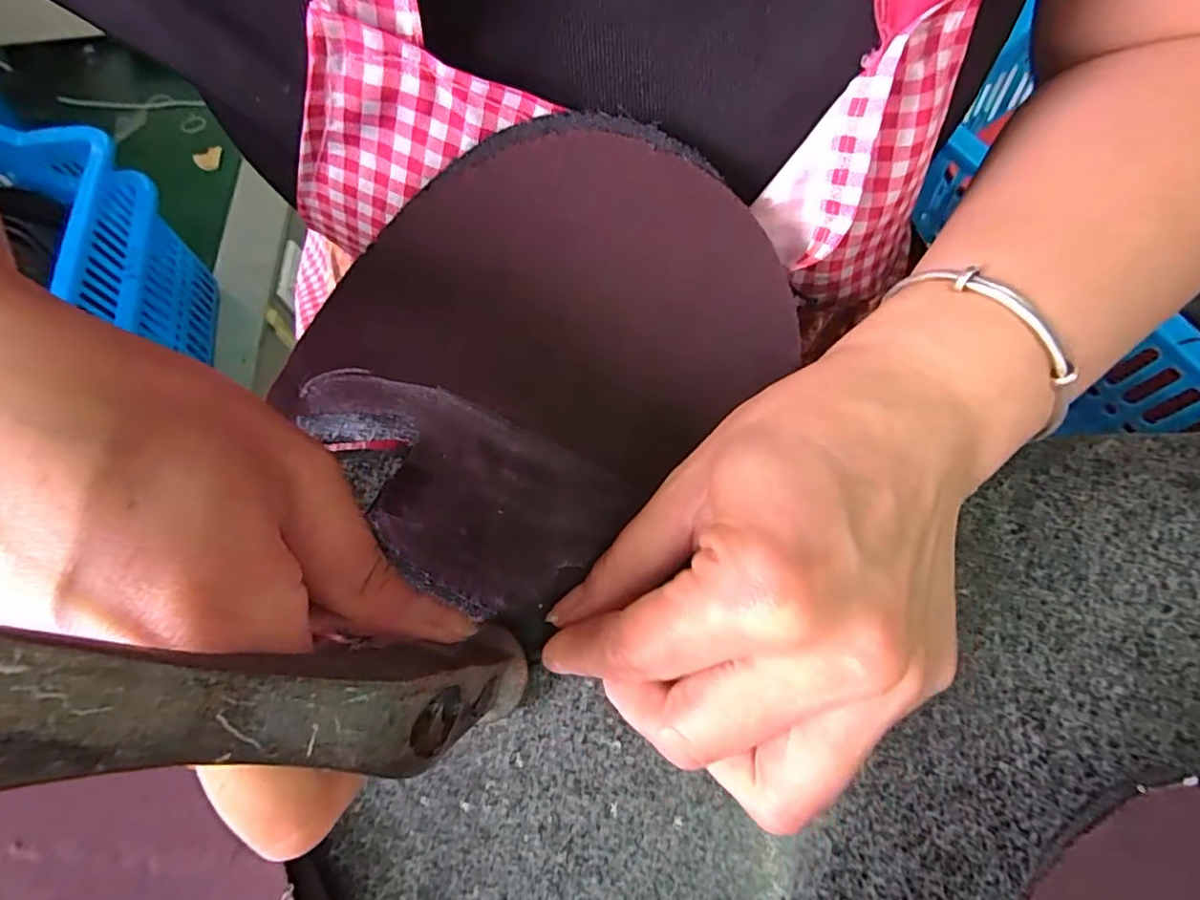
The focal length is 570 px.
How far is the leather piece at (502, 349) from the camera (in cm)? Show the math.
Edges: (712, 170), (377, 538)
Real size ≈ 16.6 cm
Apparent size = sqrt((712 - 377)^2 + (538 - 170)^2) = 498 px
Depth = focal length * real size / apparent size = 570 * 16.6 / 498 = 19.0 cm
